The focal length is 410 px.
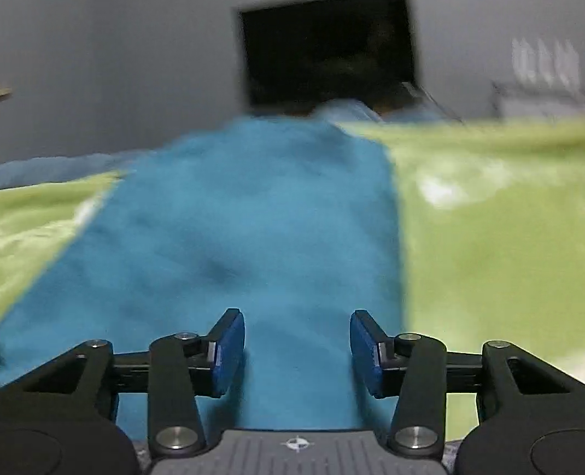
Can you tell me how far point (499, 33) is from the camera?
4.563 ft

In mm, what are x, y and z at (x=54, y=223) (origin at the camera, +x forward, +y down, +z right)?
(509, -17, -337)

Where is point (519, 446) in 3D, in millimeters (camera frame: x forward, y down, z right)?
(51, 33, 35)

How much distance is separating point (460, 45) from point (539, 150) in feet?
4.257

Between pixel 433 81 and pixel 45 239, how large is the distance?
160.1cm

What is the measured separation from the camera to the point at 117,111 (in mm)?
2300

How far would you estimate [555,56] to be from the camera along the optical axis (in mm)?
1327

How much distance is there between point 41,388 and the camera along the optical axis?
6.8 cm

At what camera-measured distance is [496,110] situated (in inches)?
60.15

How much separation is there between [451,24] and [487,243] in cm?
156.2

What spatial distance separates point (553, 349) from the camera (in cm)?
19.8

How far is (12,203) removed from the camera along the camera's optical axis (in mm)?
543

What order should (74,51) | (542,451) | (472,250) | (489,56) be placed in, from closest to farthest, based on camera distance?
(542,451) → (472,250) → (489,56) → (74,51)

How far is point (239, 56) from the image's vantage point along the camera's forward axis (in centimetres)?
188.4

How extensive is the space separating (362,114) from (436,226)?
0.358 metres

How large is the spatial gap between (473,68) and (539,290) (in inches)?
62.04

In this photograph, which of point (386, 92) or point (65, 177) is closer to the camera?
point (65, 177)

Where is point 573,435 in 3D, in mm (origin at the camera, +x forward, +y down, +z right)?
(49, 33, 46)

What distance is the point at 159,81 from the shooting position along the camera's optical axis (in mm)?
2109

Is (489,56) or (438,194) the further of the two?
(489,56)

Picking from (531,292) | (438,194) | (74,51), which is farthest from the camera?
(74,51)

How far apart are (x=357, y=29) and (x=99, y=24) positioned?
1.670 metres

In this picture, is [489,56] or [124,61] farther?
[124,61]
